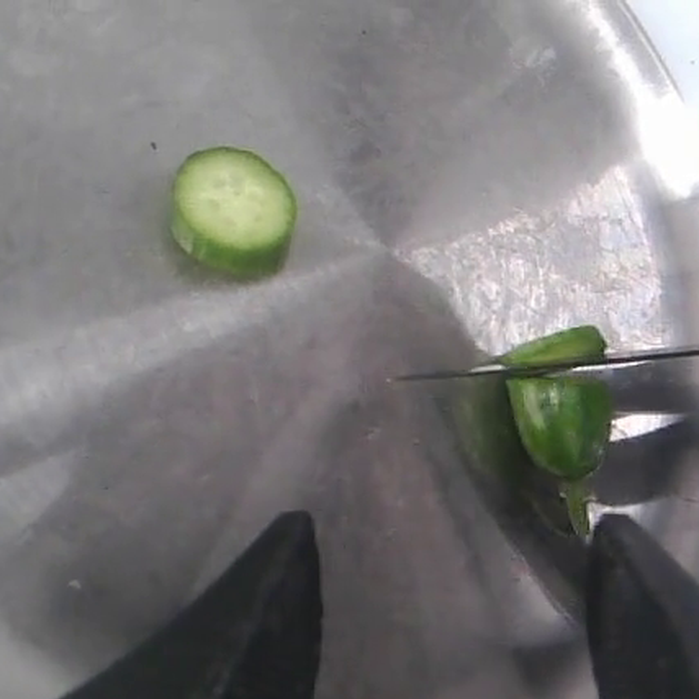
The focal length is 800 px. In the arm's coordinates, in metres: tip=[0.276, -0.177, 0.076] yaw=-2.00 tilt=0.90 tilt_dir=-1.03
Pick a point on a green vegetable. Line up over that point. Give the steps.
Green vegetable: pixel (560, 421)
Spot straight below the gripper: (302, 591)
Error right in the picture ≈ 0.053 m
Error up in the picture ≈ 0.038 m
Picture right, in the arm's axes = (cos(yaw), sin(yaw)) = (cos(-2.00), sin(-2.00)) = (-0.416, -0.909)
Picture up, in the arm's axes = (-sin(yaw), cos(yaw)) = (0.909, -0.416)
Move = error right × picture right + error up × picture up = 0.053 × (-0.416, -0.909) + 0.038 × (0.909, -0.416) = (0.012, -0.064) m
Goal = tip + move = (0.276, -0.177) + (0.012, -0.064) = (0.288, -0.241) m
Distance to move = √(0.012² + (-0.064)²) = 0.065 m
Already lined up (within 0.02 m)? 0.065 ≥ 0.02, so no
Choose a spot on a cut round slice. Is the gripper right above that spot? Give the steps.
Cut round slice: pixel (233, 208)
Spot straight below the gripper: (302, 591)
Error right in the picture ≈ -0.025 m
Error up in the picture ≈ 0.073 m
Picture right, in the arm's axes = (cos(yaw), sin(yaw)) = (cos(-2.00), sin(-2.00)) = (-0.416, -0.909)
Picture up, in the arm's axes = (-sin(yaw), cos(yaw)) = (0.909, -0.416)
Move = error right × picture right + error up × picture up = -0.025 × (-0.416, -0.909) + 0.073 × (0.909, -0.416) = (0.077, -0.008) m
Goal = tip + move = (0.276, -0.177) + (0.077, -0.008) = (0.353, -0.185) m
Distance to move = √(0.077² + (-0.008)²) = 0.077 m
Lined up (within 0.02 m)? 0.077 ≥ 0.02, so no
